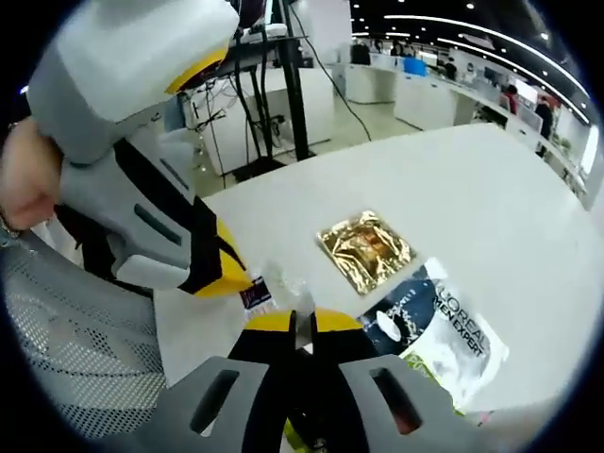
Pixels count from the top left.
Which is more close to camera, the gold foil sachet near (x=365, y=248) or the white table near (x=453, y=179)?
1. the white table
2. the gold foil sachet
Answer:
2.
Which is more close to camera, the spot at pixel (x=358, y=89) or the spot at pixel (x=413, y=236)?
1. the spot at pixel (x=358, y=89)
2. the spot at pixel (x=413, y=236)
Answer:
2.
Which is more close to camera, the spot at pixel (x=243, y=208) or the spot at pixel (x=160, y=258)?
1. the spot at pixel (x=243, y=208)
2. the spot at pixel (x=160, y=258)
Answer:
2.
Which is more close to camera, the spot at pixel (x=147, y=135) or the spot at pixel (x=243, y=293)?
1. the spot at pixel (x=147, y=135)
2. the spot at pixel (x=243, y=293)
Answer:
1.
